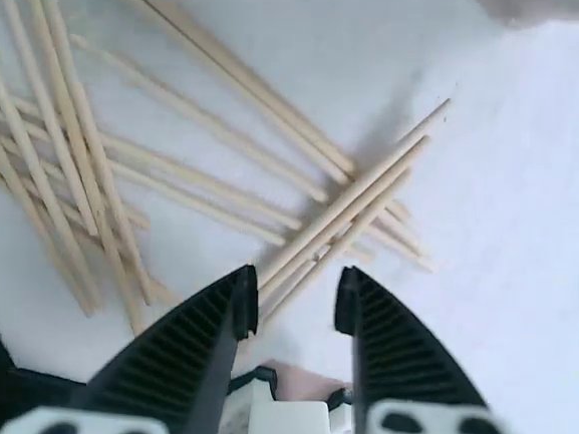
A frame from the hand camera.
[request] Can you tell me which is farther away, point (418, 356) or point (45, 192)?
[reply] point (45, 192)
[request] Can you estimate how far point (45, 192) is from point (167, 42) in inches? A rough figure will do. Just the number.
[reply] 4
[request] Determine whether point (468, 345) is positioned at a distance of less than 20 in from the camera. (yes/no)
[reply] yes
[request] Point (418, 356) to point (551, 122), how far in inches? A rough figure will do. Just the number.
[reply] 6
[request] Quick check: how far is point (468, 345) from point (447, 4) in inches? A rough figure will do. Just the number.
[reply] 7
